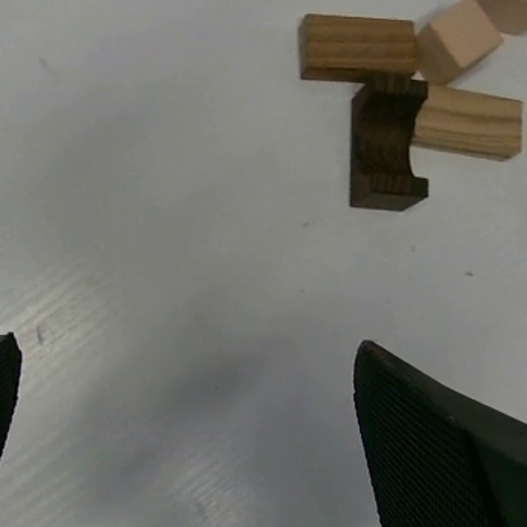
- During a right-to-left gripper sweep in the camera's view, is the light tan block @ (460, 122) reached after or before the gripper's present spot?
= before
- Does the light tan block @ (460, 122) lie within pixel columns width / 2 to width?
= yes
